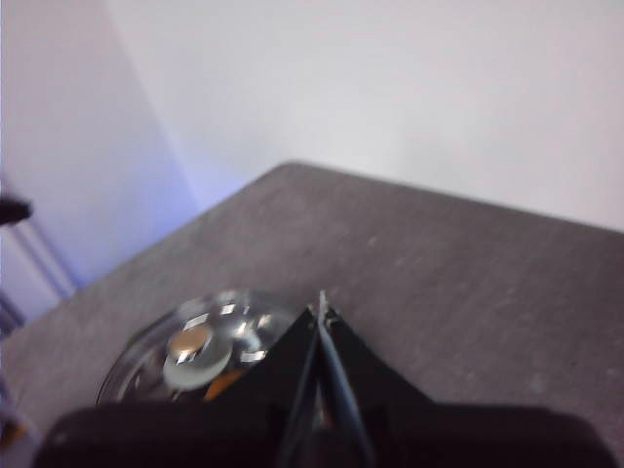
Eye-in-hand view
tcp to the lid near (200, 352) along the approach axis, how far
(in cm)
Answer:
Roughly 23.7cm ahead of the tips.
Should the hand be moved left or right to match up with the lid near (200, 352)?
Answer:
I'm going with left.
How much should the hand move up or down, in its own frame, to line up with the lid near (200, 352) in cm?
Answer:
About 18.7cm down.
